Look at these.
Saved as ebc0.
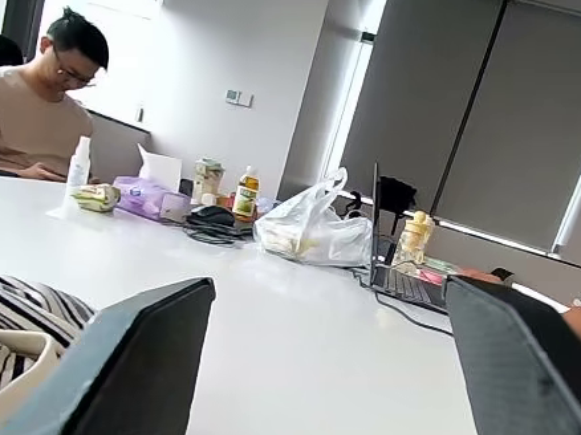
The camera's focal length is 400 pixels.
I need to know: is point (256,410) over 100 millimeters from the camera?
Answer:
yes
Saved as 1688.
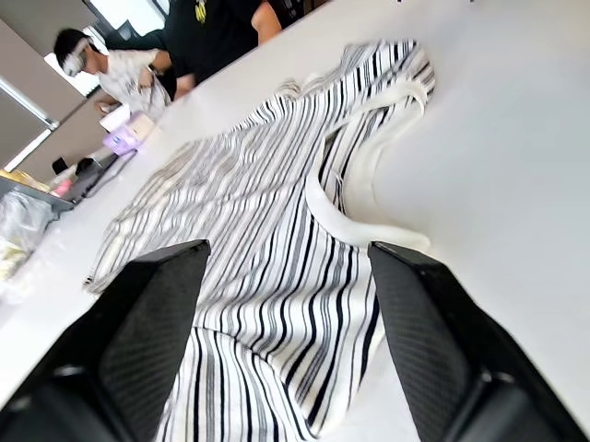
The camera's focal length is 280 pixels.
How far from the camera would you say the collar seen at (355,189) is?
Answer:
217 millimeters
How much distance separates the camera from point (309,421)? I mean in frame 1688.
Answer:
135 millimeters
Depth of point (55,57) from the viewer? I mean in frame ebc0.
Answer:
1375 millimeters
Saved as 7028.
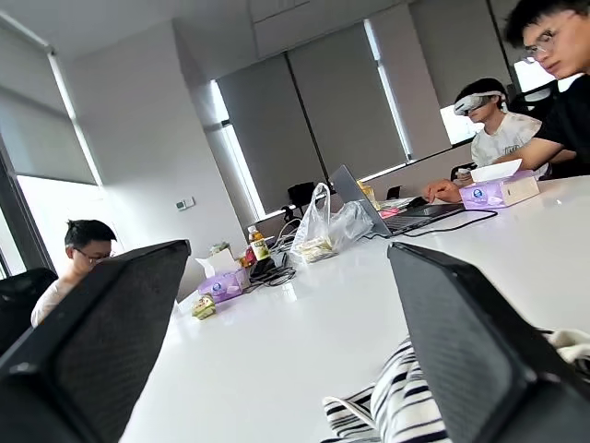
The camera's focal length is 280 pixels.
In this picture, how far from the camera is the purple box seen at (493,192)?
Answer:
648 millimeters
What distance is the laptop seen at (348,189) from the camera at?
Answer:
864 millimeters
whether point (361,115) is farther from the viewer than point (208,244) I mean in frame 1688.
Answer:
yes
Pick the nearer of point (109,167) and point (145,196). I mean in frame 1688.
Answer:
point (145,196)
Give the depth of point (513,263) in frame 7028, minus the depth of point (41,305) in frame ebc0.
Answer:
137 millimeters
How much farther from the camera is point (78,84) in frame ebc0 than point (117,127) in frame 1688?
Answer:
643 millimeters
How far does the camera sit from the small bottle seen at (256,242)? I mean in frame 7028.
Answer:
1064 millimeters
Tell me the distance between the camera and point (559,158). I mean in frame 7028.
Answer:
887 millimeters
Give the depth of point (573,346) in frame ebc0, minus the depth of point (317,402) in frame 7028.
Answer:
-173 millimeters
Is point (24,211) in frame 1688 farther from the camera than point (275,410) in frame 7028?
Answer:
yes
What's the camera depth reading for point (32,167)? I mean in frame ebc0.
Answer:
1423 millimeters
